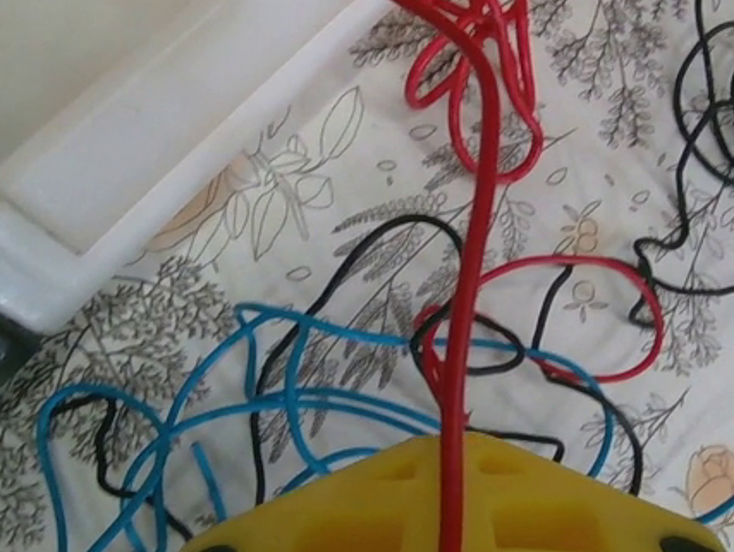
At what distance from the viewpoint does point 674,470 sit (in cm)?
16.2

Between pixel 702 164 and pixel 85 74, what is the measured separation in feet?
0.526

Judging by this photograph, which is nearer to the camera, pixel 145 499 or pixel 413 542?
pixel 413 542

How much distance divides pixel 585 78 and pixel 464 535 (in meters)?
0.143

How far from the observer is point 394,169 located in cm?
16.8

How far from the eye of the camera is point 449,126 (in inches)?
6.57

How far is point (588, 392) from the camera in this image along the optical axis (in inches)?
6.40

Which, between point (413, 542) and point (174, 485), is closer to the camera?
point (413, 542)

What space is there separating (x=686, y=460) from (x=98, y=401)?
0.140 m

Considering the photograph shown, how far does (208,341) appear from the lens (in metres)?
0.160

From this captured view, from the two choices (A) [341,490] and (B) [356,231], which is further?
(B) [356,231]

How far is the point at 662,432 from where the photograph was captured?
0.163m

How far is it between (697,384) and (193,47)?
14.2cm

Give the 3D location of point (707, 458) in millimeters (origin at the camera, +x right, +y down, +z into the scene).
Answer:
(85, 46, 163)

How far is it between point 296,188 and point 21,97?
67mm

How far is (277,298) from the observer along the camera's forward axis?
0.532 ft

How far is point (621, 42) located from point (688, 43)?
0.020m

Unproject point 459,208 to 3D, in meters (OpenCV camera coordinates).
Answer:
(0.024, -0.017, 0.167)

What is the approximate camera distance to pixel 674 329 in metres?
0.167

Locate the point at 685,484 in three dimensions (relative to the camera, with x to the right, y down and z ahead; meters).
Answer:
(0.078, 0.051, 0.162)

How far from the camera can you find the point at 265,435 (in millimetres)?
158
